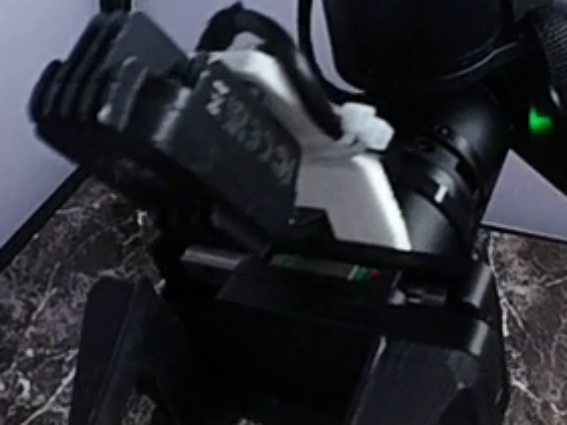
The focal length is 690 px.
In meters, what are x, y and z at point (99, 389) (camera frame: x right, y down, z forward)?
(-0.045, 0.044, 0.164)

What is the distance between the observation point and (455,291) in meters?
0.16

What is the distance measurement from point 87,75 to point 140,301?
7.7cm

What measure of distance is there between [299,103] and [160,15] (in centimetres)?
72.9

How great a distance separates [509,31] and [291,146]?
10.6 centimetres

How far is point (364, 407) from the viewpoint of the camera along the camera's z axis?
14.4cm

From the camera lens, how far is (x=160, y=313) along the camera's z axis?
0.18 metres

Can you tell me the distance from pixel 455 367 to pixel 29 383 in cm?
48.8

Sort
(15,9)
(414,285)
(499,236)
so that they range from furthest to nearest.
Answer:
(499,236)
(15,9)
(414,285)

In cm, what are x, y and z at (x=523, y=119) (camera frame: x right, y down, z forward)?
(8.6, -3.2, 23.6)

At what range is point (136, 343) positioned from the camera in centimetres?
17.2

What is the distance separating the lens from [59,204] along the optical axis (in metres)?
0.77

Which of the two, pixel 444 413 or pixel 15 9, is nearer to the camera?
pixel 444 413

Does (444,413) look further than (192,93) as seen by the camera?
Yes

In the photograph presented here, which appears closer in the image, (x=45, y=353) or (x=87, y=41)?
(x=87, y=41)

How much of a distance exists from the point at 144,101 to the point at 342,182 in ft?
0.25

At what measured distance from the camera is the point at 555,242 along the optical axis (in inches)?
29.65

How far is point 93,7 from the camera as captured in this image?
0.78 metres

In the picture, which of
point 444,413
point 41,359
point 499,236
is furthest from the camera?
point 499,236

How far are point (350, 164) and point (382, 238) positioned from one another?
0.077 ft

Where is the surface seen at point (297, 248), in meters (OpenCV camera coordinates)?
(0.004, 0.009, 0.181)

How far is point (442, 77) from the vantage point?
0.660 feet

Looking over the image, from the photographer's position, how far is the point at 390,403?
0.472 feet
